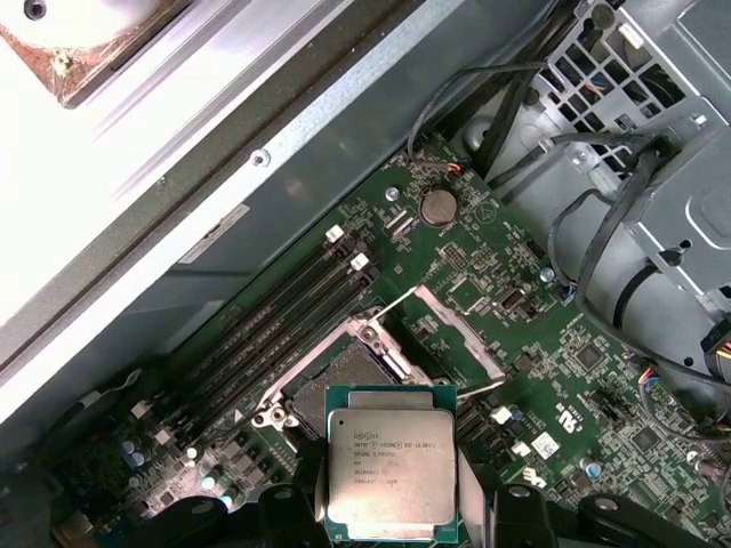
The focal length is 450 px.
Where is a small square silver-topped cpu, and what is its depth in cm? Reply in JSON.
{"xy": [392, 465], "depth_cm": 14.4}
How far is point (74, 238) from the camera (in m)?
0.289
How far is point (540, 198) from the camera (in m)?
0.275
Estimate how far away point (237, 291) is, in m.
0.266
